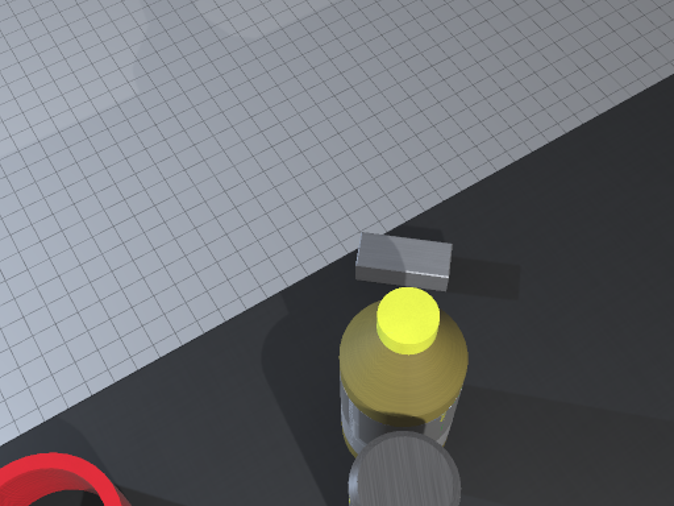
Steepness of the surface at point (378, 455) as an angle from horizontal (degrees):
1 deg
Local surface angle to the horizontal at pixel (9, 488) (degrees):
89 deg
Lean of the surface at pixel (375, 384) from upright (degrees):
33 deg
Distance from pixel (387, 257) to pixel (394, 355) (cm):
17.2 cm
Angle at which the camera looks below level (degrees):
61 deg
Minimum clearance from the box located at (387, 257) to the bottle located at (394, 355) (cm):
6.3 cm
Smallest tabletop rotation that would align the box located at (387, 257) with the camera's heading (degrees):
79 deg
